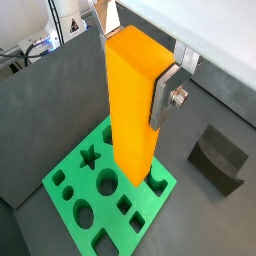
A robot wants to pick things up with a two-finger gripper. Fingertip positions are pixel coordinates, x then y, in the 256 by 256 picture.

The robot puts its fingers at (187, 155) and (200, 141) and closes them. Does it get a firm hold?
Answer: No

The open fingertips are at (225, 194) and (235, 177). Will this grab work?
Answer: No

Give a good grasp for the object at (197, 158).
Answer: [[197, 170], [212, 157]]

